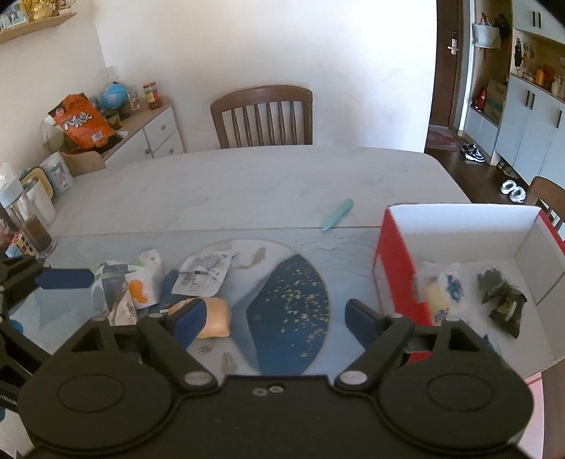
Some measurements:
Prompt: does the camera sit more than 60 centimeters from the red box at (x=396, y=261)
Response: no

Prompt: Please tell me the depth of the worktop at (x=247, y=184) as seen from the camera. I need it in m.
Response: 0.506

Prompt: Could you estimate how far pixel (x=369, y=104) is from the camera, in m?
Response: 1.040

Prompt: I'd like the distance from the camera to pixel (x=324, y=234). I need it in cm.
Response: 39.1

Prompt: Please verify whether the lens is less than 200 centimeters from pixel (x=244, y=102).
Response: yes

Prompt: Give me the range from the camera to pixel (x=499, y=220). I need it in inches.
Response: 10.1

